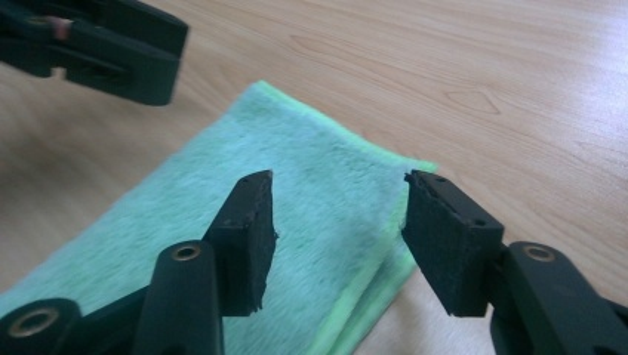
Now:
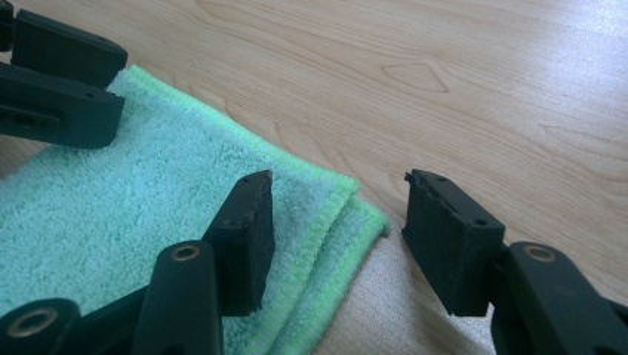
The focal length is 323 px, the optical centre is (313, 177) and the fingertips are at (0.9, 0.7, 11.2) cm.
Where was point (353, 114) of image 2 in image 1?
[423, 126]
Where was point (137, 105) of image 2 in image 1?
[261, 109]
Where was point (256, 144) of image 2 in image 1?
[356, 139]
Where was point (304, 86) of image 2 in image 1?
[383, 104]
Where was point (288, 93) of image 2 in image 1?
[370, 109]
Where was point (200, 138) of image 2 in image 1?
[314, 133]
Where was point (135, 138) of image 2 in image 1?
[259, 133]
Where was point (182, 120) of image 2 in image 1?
[298, 120]
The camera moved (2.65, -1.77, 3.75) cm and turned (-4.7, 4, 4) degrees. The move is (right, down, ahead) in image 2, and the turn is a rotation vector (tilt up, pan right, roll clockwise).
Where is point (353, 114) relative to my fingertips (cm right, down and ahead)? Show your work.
Same point in image 1: (423, 126)
Lens distortion: small
Without the rotation = (423, 126) rotated by (4.7, -4, -4) degrees = (395, 93)
Parallax in x = 395 − 353 = 42 px
Pixels from centre = 395 − 313 = 82 px
Depth = (focal length × move right − pixels from centre × move ahead) / parallax = (323 × 2.65 − 82 × 3.75) / 42 = (855.95 − 307.5) / 42 = 548.45 / 42 = 13.1 cm
Right of the camera = (x − centre x) × depth / focal length = (353 − 313) × 13.1 / 323 = 1.6 cm
Down from the camera = (y − centre y) × depth / focal length = (114 − 177) × 13.1 / 323 = -2.6 cm
From the fingertips = (right, down, depth) − fingertips = (1.6, -2.6, 13.1) − (0.9, 0.7, 11.2) = (0.7, -3.3, 1.9) cm
Between the fingers? no
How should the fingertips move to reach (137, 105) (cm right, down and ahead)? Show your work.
Same point in image 1: (261, 109)
Lens distortion: small
Without the rotation = (261, 109) rotated by (4.7, -4, -4) degrees = (230, 84)
Parallax in x = 230 − 137 = 93 px
Pixels from centre = 230 − 313 = -83 px
Depth = (focal length × move right − pixels from centre × move ahead) / parallax = (323 × 2.65 − (-83) × 3.75) / 93 = (855.95 − (-311.25)) / 93 = 1167.2 / 93 = 12.6 cm
Right of the camera = (x − centre x) × depth / focal length = (137 − 313) × 12.6 / 323 = -6.9 cm
Down from the camera = (y − centre y) × depth / focal length = (105 − 177) × 12.6 / 323 = -2.8 cm
From the fingertips = (right, down, depth) − fingertips = (-6.9, -2.8, 12.6) − (0.9, 0.7, 11.2) = (-7.8, -3.5, 1.4) cm
Between the fingers? no
